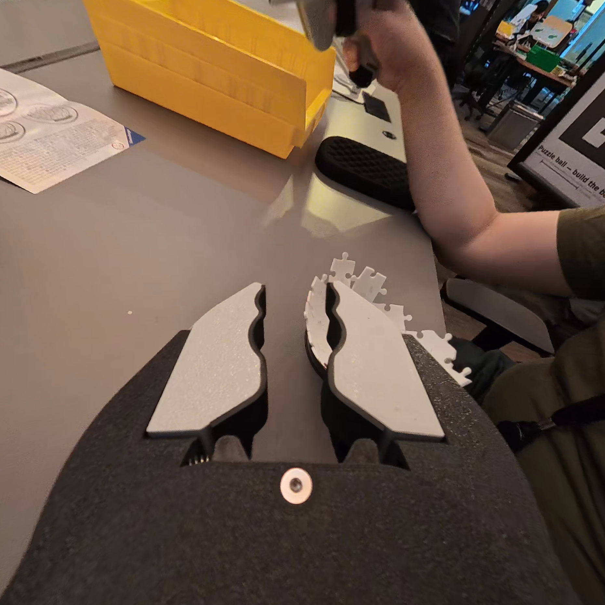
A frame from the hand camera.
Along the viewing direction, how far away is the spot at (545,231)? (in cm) I'd say 33.4 cm.
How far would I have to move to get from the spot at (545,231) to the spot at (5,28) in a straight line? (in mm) roughly 794 mm
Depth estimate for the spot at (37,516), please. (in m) Roughly 0.130 m from the viewpoint.
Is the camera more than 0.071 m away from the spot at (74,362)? yes
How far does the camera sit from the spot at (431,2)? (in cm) Around 130.0 cm.
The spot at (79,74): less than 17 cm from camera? no
